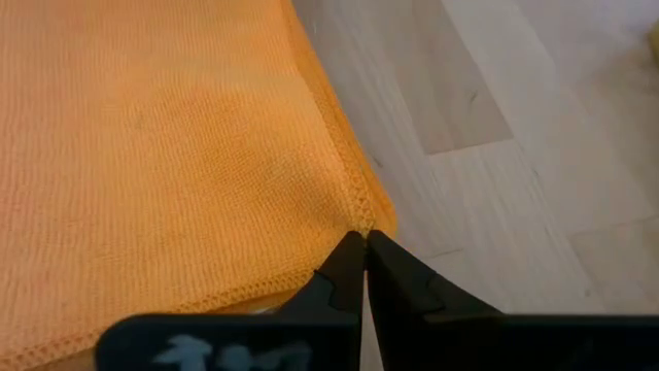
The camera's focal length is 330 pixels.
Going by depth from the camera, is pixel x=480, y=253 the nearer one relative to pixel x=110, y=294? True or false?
False.
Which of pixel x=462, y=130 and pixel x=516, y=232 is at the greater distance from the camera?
Pixel x=462, y=130 is the farther one.
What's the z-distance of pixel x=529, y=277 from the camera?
13.6cm or so.
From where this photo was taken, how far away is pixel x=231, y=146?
Its depth is about 14.4cm.
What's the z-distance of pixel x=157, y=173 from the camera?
Approximately 13.9cm.
